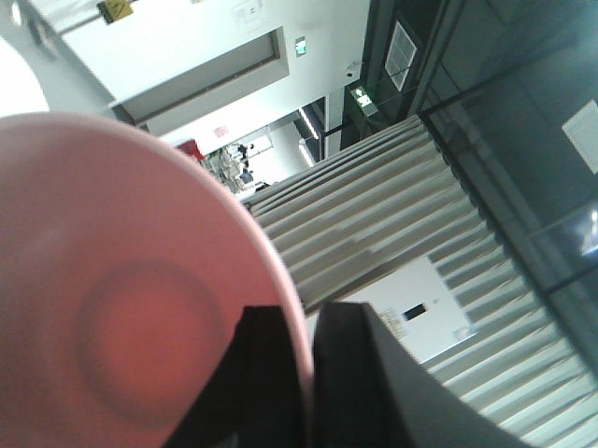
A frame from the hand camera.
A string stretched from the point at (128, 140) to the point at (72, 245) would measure 5.5 cm.
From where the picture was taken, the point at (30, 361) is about 15.5 cm away.
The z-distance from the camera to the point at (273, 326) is 10.2 cm.
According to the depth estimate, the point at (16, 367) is 15.3 cm from the camera.
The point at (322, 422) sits 8.1 cm from the camera.
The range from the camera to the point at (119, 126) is 10.9 cm.
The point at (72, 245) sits 15.0 cm from the camera.
